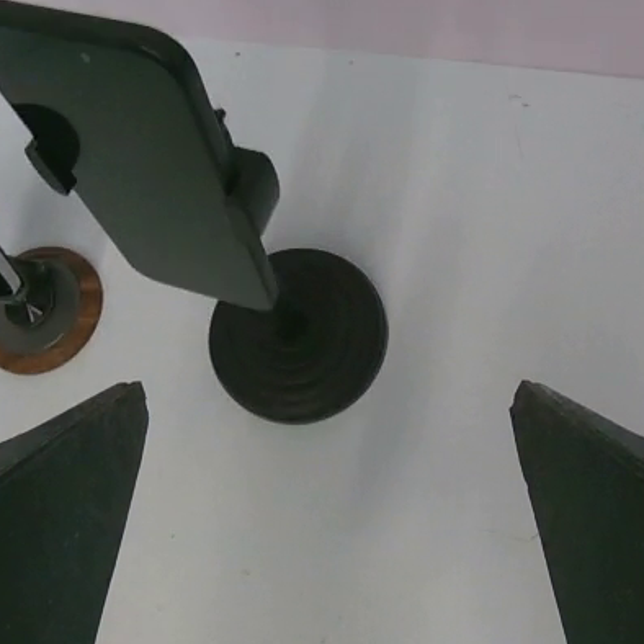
from the fingertips, is the black round-based phone stand at (298,362) under 20 centimetres away
Write 1 for yes and 0 for no. Answer: 0
